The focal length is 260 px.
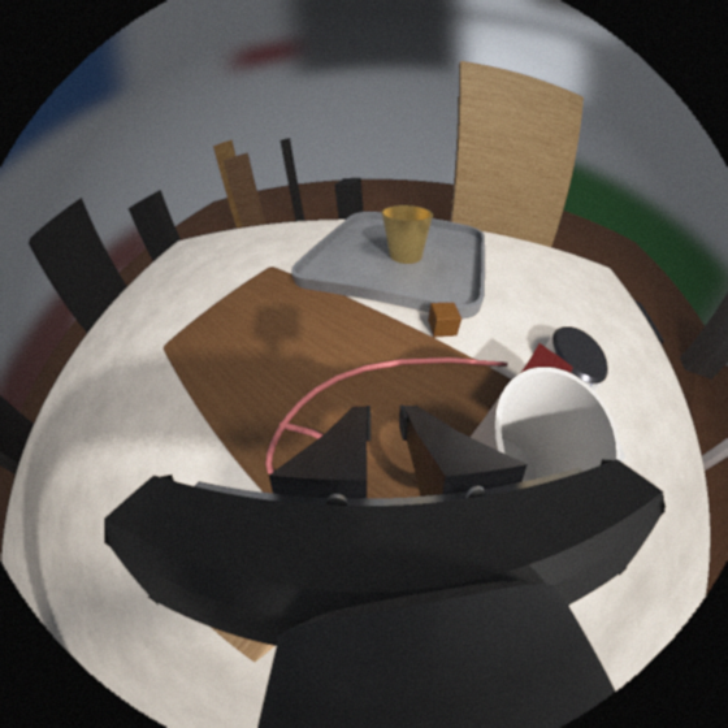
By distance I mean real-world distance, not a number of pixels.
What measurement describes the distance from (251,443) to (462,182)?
175.2 cm

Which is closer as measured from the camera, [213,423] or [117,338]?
[213,423]

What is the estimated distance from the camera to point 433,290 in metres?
0.331

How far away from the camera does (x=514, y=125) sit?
2.752ft

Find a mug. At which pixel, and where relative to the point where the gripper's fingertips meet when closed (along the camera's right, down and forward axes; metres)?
(550, 424), offset (0.125, 0.016, 0.012)

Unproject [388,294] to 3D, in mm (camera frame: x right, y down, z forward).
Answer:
(30, -86, 311)

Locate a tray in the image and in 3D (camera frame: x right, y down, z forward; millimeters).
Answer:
(373, 265), at (15, -152, 378)

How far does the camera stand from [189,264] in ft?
1.597

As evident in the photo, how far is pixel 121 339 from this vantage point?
34.1 cm

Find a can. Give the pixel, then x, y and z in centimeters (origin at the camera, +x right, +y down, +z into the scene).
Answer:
(580,355), at (23.7, -0.9, 21.1)

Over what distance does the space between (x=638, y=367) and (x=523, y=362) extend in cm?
24.0

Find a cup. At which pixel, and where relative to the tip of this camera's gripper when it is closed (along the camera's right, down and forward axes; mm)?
(406, 233), offset (48, -213, 190)

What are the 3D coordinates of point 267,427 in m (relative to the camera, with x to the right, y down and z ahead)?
(-0.091, 0.059, 0.225)

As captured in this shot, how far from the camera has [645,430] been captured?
0.174 meters

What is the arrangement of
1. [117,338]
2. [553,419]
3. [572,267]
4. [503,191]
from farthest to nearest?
[503,191]
[572,267]
[117,338]
[553,419]

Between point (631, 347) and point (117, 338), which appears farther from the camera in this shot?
point (117, 338)

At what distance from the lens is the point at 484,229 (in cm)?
146.3

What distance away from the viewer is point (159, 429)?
22.6cm

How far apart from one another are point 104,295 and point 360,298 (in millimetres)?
2461

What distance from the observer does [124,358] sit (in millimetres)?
308

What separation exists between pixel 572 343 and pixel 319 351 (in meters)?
0.290

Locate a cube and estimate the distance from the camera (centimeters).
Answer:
[443, 319], 26.1 centimeters
